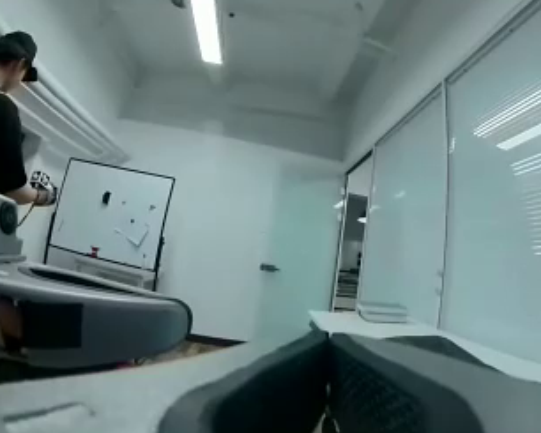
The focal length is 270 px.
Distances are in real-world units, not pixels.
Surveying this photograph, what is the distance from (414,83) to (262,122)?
7.336 ft

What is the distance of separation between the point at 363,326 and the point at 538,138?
3.754 ft

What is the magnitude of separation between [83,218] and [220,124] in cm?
202.6

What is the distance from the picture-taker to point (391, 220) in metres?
1.935

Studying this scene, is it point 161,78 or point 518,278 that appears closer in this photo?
point 518,278

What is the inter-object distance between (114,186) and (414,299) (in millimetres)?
2849

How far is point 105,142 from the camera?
300.1 cm

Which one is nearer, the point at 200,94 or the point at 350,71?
the point at 350,71

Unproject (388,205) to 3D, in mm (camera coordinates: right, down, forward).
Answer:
(964, -81, 2053)

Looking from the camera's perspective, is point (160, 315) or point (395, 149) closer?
point (160, 315)

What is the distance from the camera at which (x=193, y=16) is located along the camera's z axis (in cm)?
195.0

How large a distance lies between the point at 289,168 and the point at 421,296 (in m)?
2.520

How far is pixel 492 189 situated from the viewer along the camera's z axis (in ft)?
3.089

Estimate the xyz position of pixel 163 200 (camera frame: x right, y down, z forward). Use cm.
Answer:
(-106.5, -14.8, 265.6)

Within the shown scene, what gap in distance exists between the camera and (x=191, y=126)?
3558mm

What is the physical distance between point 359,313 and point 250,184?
7.914 ft

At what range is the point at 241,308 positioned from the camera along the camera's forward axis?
3212 mm

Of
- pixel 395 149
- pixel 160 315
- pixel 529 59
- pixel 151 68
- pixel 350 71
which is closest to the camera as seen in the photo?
pixel 160 315

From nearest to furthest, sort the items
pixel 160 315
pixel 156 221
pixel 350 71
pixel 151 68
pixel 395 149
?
1. pixel 160 315
2. pixel 395 149
3. pixel 156 221
4. pixel 350 71
5. pixel 151 68

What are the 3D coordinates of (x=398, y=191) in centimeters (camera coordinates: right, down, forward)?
(98.5, -18.7, 189.6)

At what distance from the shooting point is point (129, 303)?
0.115 meters

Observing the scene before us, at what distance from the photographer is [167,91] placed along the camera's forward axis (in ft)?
11.929

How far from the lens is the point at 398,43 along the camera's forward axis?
222.9cm
